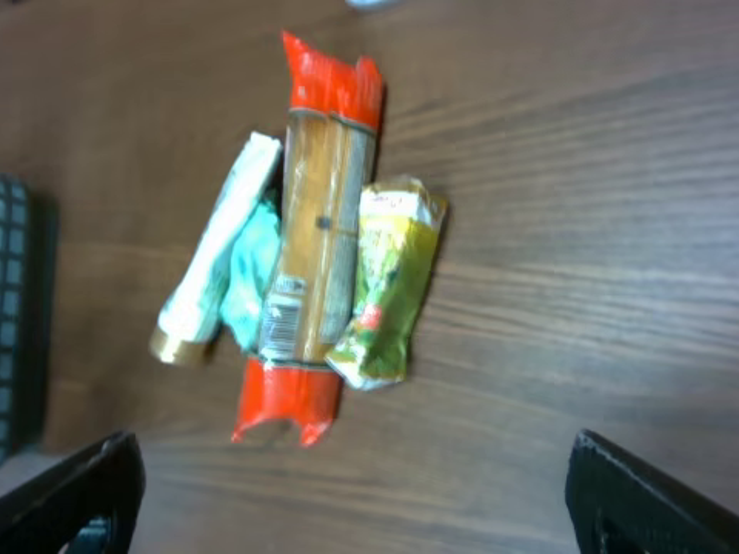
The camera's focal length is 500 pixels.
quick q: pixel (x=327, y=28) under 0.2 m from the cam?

no

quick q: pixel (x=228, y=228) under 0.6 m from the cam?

yes

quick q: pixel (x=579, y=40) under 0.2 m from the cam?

no

